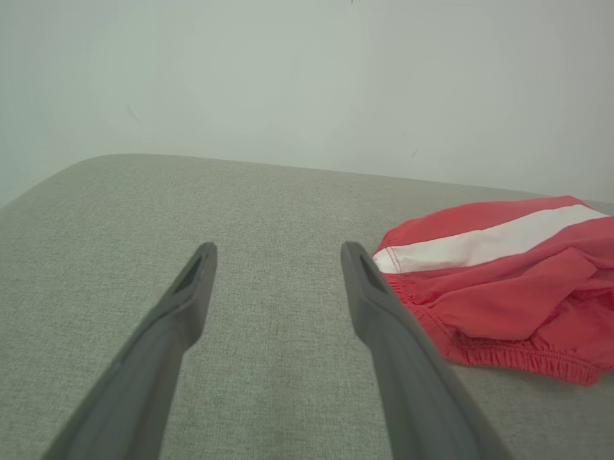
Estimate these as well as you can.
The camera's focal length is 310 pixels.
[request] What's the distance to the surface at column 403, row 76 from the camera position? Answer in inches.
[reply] 23.4 in
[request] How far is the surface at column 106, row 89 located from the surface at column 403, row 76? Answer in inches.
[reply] 22.4 in
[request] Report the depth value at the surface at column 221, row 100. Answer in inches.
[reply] 23.3 in
